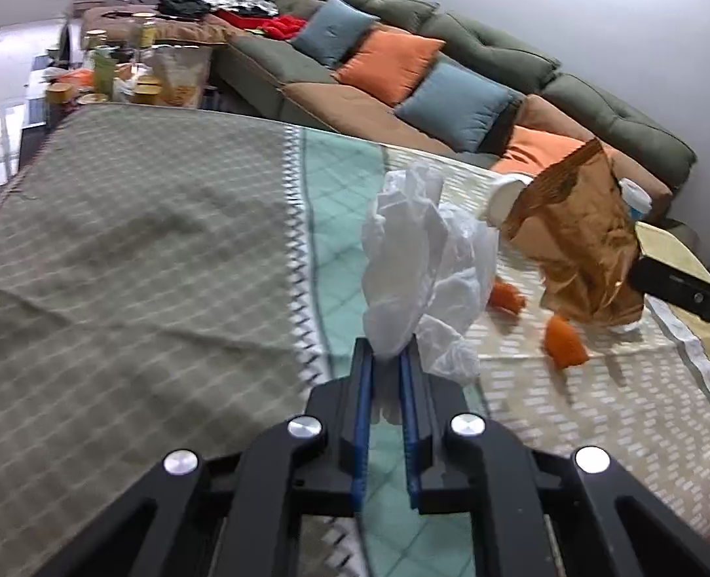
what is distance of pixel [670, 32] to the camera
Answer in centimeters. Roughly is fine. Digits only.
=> 105
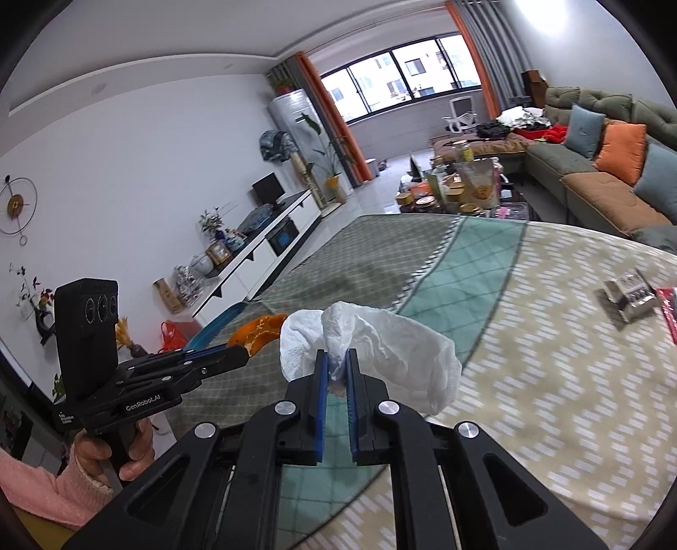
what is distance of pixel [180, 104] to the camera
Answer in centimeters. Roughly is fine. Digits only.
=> 173
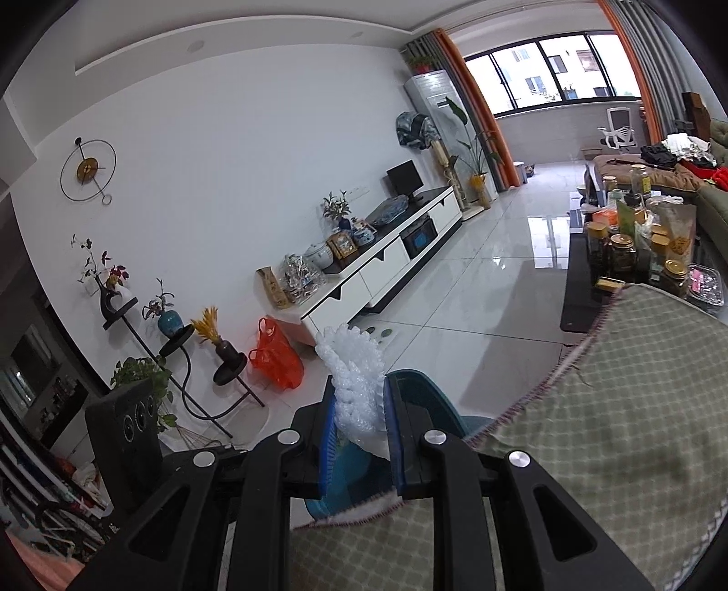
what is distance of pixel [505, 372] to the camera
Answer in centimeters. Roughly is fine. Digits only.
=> 104
